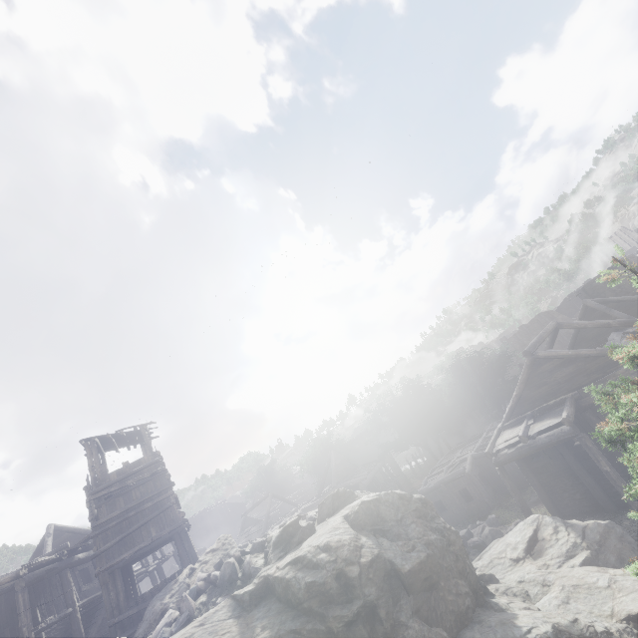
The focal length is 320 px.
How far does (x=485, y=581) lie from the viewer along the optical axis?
442 inches

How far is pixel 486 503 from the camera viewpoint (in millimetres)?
22188

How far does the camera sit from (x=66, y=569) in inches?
683

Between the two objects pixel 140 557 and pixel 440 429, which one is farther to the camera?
pixel 440 429

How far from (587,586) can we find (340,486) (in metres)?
23.7

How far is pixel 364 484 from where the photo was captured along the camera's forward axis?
1187 inches

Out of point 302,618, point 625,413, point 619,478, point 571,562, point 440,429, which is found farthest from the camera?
point 440,429

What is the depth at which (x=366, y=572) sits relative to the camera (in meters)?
7.38

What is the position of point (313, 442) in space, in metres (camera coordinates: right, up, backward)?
(-0.86, -19.35, -50.12)

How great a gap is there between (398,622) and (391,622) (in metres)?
0.17

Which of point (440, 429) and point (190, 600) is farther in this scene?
point (440, 429)

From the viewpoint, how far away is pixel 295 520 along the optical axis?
9875 millimetres

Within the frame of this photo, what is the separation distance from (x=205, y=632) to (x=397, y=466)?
45065 millimetres

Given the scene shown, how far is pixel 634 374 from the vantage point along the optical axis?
1388 cm

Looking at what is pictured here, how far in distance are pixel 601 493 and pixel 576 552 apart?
5.11 meters

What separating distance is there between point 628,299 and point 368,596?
28.5 meters

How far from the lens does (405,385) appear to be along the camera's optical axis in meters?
43.8

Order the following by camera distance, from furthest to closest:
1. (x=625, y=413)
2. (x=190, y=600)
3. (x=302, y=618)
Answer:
(x=190, y=600) > (x=302, y=618) > (x=625, y=413)

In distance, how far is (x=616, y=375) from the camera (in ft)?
47.2

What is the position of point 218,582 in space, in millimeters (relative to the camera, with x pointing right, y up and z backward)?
(-2952, -7768, -9398)

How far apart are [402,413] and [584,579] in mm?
33632

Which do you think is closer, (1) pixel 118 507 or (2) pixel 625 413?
(2) pixel 625 413

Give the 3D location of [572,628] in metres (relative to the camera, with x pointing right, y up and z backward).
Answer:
(5.57, -6.80, -7.01)
